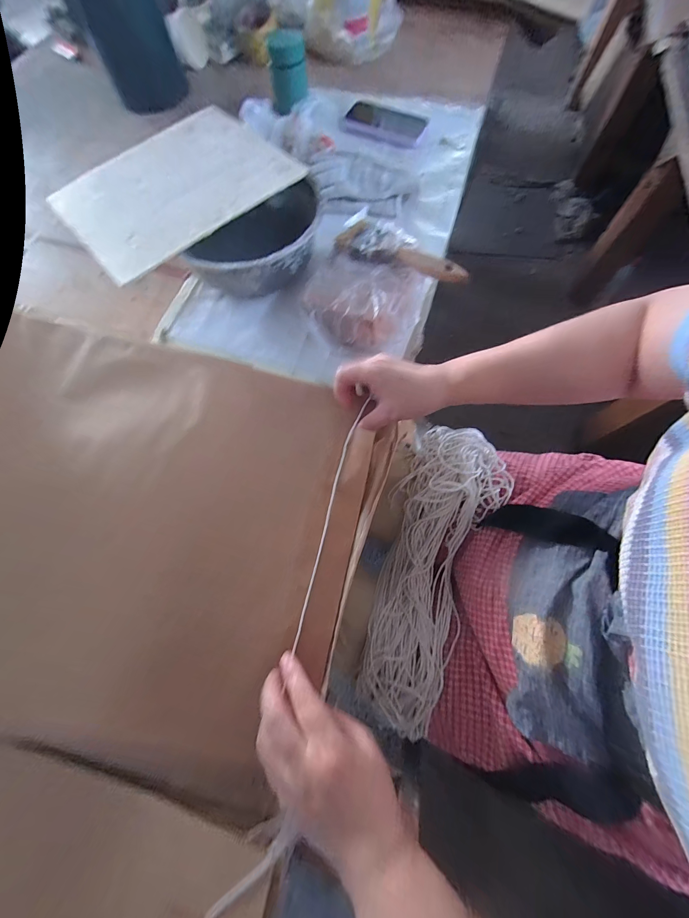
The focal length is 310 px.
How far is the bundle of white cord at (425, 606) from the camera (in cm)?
38.5
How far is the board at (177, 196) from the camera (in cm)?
41.2
